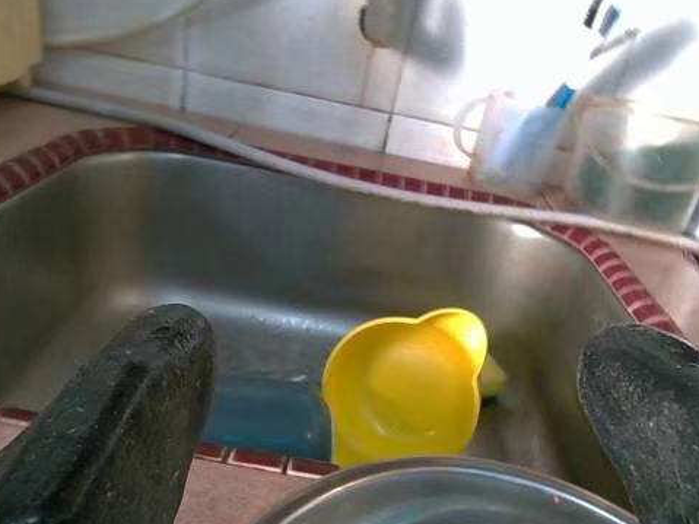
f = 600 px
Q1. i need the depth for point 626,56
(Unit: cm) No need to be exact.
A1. 52 centimetres

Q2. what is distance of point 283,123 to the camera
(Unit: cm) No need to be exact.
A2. 55 centimetres

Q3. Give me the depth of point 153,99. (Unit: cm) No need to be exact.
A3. 55 centimetres

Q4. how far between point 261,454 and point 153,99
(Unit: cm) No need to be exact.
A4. 44 centimetres

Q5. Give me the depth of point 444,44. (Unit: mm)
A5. 522 millimetres

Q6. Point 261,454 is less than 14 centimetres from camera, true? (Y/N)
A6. N

